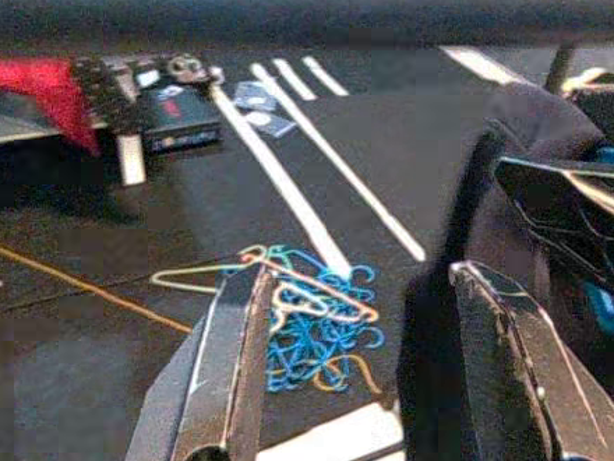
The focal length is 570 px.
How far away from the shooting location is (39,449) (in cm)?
96.3

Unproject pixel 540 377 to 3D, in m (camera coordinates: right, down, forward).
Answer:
(0.031, 0.019, 0.074)

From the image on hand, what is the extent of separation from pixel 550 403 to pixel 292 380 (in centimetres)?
105.9

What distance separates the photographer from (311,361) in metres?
1.127

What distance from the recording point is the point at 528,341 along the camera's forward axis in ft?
0.261

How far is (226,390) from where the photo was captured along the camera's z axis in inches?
2.92

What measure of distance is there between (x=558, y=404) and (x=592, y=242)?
0.158ft

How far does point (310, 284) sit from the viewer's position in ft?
4.168

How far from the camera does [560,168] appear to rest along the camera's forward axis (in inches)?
4.37

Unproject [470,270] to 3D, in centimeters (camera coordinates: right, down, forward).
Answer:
(2.9, 0.7, 10.0)

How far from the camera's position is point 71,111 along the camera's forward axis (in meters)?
1.091

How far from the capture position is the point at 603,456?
0.065 metres

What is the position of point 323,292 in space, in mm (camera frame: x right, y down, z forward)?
(39, 134, 1254)

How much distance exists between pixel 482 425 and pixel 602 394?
0.066 feet

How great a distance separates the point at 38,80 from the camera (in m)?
1.056

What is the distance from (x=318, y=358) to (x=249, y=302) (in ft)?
3.489
